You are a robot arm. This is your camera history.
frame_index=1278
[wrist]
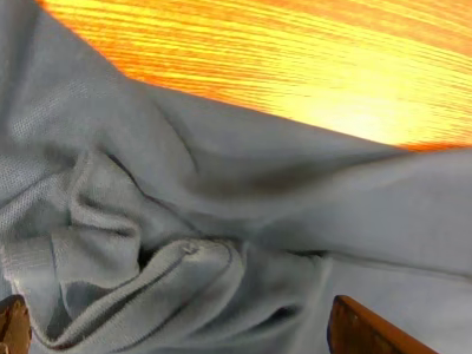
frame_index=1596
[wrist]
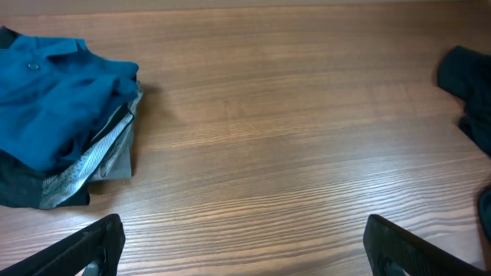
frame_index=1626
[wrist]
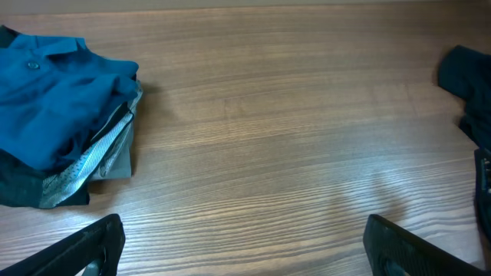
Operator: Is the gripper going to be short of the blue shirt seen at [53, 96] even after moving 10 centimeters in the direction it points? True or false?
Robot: true
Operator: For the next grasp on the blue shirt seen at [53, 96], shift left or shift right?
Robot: left
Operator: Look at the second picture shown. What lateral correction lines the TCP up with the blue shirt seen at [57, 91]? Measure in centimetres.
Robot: 28.4 centimeters left
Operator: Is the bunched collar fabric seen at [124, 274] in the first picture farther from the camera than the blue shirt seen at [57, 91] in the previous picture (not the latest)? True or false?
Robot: false
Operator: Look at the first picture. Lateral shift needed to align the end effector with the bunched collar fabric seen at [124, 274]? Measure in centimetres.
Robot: 3.0 centimeters left
